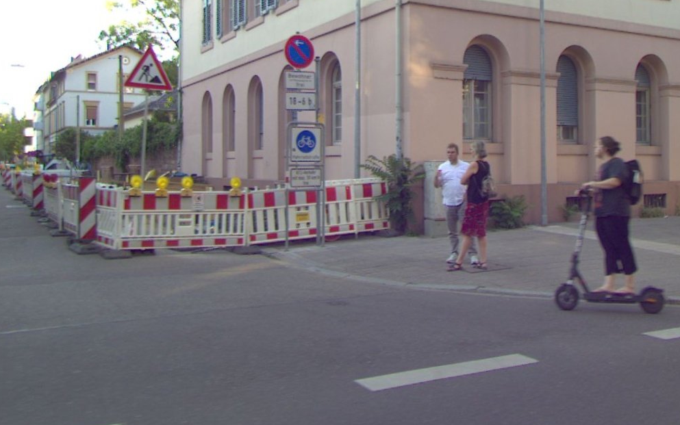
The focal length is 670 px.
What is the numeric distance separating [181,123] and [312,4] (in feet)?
40.5

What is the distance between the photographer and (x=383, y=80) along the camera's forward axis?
13.7 m

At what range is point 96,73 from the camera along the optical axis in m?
69.5

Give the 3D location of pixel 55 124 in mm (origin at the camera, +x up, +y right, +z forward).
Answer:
(9333, -31223, 74840)

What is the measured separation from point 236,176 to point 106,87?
177ft

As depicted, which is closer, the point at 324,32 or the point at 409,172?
the point at 409,172

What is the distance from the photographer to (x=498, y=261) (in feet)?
30.8

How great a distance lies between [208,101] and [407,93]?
13918 millimetres

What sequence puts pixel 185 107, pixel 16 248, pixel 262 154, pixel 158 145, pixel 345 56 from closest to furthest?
1. pixel 16 248
2. pixel 345 56
3. pixel 262 154
4. pixel 185 107
5. pixel 158 145

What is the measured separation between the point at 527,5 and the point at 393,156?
4613 millimetres

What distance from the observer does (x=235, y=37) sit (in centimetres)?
2149

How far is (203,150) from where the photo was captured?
25484 mm

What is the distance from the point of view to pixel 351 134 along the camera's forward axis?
14.4m

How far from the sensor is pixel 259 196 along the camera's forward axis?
1210cm

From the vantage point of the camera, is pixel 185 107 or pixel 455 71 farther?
pixel 185 107

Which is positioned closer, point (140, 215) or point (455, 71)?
point (455, 71)

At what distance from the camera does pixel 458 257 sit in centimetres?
960

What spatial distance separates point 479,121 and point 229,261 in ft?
23.7

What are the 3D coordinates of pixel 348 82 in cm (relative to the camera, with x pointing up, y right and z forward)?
(281, 20, 1500)

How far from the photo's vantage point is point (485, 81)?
574 inches

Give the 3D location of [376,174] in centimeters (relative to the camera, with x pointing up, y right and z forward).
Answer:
(71, 71, 1312)

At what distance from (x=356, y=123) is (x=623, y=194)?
821 cm

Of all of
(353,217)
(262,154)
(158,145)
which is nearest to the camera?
(353,217)
